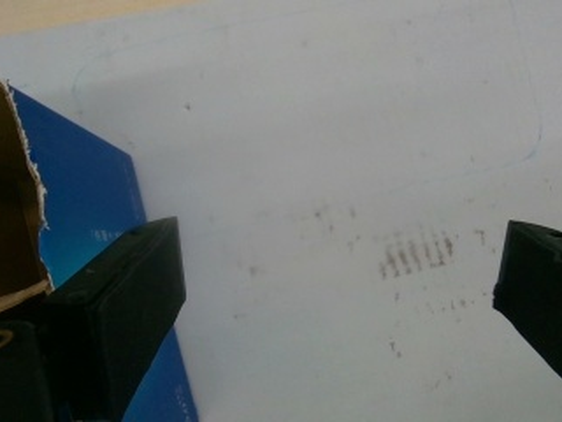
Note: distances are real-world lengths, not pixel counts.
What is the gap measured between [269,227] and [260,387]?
0.142 metres

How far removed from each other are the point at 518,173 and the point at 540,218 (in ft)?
0.158

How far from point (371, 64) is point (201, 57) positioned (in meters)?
0.156

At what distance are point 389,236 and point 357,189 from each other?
52mm

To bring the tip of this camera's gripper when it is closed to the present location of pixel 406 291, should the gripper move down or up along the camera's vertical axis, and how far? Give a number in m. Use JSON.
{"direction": "down", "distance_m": 0.066}

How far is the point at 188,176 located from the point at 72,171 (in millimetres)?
125

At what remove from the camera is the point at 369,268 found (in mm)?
343

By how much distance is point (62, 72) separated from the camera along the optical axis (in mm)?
344

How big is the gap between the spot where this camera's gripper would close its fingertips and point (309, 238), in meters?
0.230

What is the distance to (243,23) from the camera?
1.144 feet

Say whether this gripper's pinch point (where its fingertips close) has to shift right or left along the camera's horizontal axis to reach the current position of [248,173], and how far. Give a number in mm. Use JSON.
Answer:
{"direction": "left", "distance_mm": 44}

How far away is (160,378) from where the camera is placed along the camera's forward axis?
0.277 m

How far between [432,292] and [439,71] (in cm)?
20.7

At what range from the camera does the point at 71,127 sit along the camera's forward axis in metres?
0.237

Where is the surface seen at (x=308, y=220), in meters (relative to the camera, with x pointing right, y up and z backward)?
(0.025, -0.009, -0.343)

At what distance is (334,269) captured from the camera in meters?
0.342

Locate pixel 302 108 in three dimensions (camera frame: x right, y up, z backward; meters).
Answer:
(0.020, 0.093, -0.347)

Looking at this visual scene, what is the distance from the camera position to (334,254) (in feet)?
1.124

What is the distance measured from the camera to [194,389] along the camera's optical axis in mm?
336

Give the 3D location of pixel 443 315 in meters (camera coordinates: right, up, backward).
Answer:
(0.150, -0.096, -0.343)

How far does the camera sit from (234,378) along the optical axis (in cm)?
33.7

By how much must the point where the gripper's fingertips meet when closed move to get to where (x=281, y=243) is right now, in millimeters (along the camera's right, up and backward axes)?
(-14, -21, -229)
